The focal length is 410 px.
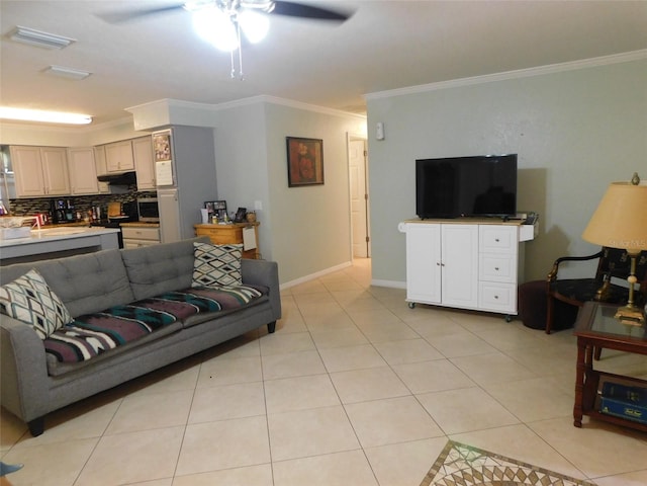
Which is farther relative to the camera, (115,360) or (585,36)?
(585,36)

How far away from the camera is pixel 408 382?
2779mm

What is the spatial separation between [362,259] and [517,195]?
3239 mm

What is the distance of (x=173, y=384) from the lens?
9.51 feet

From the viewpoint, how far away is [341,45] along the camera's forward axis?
10.2 ft

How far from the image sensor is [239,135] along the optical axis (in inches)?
204

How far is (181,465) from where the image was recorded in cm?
204

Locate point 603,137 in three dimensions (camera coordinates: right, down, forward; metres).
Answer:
(2.58, -0.98, 3.80)

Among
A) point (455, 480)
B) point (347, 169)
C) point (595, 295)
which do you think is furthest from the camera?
point (347, 169)

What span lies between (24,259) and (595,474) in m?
4.75

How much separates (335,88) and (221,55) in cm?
157

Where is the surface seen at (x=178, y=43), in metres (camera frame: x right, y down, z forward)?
(-1.04, -1.43, 2.95)

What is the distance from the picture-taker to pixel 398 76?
4113mm

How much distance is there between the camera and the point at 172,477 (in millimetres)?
1959

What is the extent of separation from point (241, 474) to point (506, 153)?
12.5 ft

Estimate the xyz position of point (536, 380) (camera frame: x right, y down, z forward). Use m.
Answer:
(1.41, 0.91, 2.73)

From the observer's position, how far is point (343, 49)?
319 centimetres

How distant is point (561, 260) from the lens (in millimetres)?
3572

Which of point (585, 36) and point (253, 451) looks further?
point (585, 36)

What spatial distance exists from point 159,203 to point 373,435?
4232 millimetres

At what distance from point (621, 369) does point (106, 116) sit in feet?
21.4

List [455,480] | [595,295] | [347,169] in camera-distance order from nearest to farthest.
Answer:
[455,480] < [595,295] < [347,169]

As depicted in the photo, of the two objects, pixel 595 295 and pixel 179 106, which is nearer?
pixel 595 295
